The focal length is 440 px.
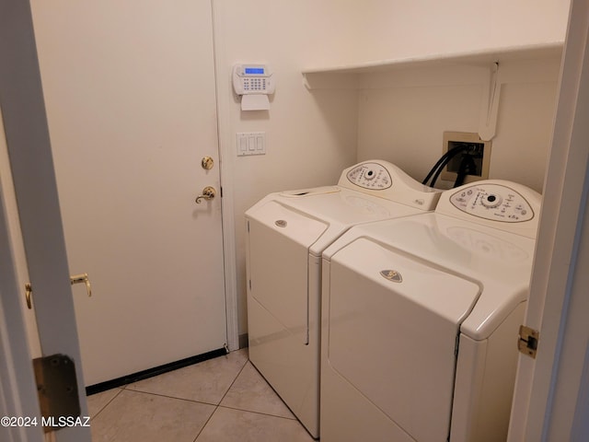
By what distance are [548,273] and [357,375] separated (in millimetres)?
914

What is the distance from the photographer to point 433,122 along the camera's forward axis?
2.18 metres

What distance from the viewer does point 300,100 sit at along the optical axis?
8.02 feet

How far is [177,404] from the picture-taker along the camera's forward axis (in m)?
2.16

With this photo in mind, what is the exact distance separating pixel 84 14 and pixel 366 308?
1.66 meters

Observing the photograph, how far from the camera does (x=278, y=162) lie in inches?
96.7

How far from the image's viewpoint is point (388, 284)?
1334mm

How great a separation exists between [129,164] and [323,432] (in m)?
1.48

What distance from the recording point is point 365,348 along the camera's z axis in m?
1.46

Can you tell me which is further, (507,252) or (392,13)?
(392,13)

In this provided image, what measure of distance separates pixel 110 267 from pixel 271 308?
810 millimetres

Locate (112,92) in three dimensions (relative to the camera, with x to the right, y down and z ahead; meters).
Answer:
(-0.82, -0.58, 1.96)

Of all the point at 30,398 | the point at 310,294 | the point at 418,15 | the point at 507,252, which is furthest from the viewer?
the point at 418,15

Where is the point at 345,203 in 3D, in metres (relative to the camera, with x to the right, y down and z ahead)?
(0.25, -0.09, 2.10)

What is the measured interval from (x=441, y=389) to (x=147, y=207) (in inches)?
62.2

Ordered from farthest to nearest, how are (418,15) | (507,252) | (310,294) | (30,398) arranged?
(418,15)
(310,294)
(507,252)
(30,398)

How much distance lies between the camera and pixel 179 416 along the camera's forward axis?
6.83 ft

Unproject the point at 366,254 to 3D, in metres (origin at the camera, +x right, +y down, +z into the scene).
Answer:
(0.25, 0.12, 1.52)

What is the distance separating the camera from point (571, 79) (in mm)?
692

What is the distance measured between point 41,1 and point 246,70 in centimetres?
91

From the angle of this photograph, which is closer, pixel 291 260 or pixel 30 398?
pixel 30 398

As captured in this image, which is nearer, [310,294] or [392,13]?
[310,294]

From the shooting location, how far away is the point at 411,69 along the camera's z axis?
224 centimetres
